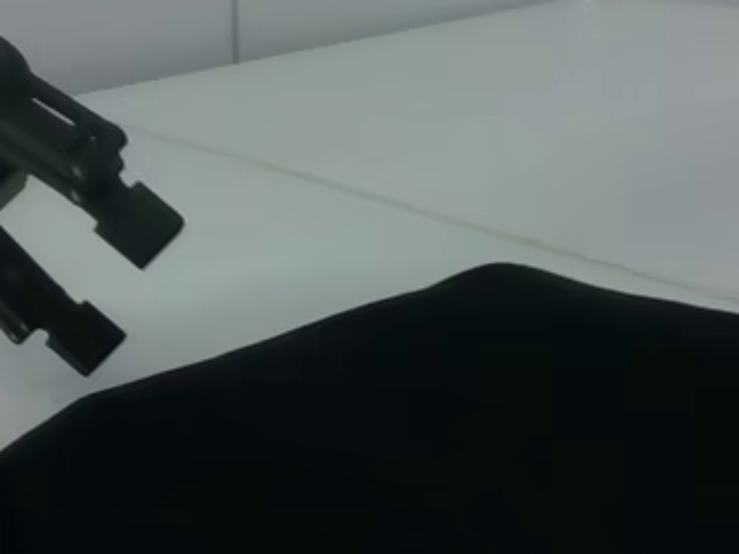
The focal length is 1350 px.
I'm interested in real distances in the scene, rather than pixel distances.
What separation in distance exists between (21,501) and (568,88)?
0.627 metres

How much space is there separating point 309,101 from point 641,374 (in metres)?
0.481

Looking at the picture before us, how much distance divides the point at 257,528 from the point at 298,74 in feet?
2.169

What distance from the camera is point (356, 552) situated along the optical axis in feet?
1.158

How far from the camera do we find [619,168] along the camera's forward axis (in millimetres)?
726

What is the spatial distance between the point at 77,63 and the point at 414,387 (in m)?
0.602

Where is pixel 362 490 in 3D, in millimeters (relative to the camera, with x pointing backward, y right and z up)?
(-388, -2, -61)

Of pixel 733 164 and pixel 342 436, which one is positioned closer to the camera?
pixel 342 436

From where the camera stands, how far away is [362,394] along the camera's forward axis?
0.453 m

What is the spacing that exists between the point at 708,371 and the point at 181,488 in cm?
19.1

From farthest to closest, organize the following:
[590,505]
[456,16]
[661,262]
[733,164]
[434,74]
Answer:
[456,16] → [434,74] → [733,164] → [661,262] → [590,505]

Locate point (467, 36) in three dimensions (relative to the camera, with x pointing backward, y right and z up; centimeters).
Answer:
(-113.2, 8.1, 20.0)

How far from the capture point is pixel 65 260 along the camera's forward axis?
599 mm

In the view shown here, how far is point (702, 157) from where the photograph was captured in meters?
0.748

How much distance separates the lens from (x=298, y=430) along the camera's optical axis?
1.397 feet

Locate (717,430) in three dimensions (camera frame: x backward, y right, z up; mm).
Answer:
(-427, 107, -47)

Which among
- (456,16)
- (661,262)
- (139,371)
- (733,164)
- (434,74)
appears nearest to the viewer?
(139,371)

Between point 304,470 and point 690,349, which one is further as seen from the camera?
point 690,349

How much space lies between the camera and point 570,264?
58.1cm

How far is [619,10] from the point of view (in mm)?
1233

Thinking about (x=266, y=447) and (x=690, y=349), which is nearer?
(x=266, y=447)

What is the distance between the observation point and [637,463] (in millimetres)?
405

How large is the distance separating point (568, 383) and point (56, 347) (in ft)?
0.591
